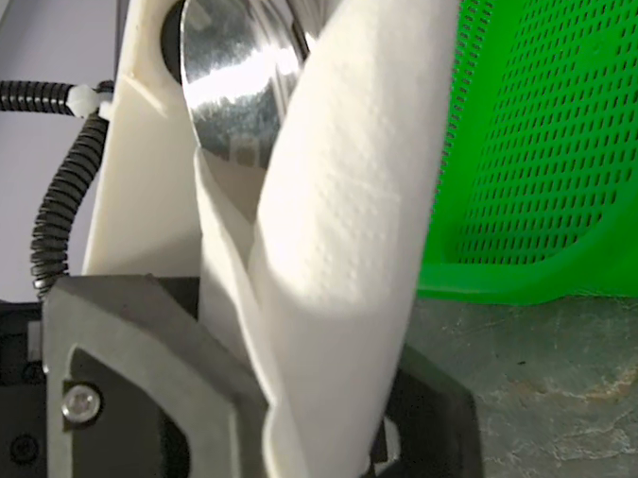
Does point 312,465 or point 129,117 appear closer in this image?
point 312,465

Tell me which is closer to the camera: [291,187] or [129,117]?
[291,187]

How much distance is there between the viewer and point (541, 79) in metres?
0.456

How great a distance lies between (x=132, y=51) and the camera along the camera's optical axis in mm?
144

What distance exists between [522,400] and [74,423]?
0.304 meters

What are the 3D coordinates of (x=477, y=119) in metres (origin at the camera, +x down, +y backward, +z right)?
(-0.084, -0.493, 0.117)

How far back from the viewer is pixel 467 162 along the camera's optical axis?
48.5cm

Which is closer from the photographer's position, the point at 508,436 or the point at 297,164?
the point at 297,164

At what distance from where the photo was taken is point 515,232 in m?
0.421

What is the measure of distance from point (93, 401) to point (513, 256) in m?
0.337

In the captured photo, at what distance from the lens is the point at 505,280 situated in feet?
0.911

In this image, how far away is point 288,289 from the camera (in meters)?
0.087

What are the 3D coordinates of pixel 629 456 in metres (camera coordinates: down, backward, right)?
(0.096, -0.311, 0.144)

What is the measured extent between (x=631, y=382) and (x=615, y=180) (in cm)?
10.7

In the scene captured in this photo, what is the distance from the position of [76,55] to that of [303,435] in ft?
2.331

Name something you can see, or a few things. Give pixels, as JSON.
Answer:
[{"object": "spoon", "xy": [236, 92]}]

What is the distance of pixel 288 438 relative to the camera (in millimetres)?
79

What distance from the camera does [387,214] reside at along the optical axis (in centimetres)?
8.5
